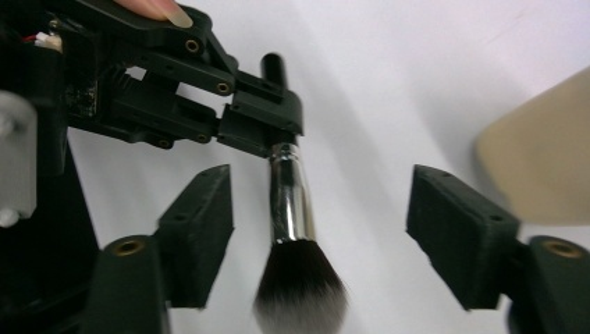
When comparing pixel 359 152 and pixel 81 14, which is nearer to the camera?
pixel 81 14

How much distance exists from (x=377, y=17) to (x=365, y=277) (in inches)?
8.76

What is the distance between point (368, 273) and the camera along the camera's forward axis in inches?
8.59

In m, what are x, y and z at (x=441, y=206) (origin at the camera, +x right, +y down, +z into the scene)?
(0.040, 0.011, 0.082)

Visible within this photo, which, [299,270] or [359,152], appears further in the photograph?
[359,152]

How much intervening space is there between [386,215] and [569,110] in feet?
0.401

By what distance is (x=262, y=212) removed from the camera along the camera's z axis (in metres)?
0.229

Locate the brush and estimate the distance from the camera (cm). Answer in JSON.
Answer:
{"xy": [292, 230], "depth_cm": 12.3}

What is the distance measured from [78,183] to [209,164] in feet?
0.355

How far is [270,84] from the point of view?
154 mm

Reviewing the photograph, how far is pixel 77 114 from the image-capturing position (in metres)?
0.142

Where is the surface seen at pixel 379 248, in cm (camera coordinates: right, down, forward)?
(6.2, 6.0, 22.2)

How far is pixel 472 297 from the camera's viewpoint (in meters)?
0.072

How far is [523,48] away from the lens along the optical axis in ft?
0.866

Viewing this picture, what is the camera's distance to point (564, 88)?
15.9 cm

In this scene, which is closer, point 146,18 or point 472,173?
point 146,18

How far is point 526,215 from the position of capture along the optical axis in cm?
20.9

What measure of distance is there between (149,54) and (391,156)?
0.602 feet
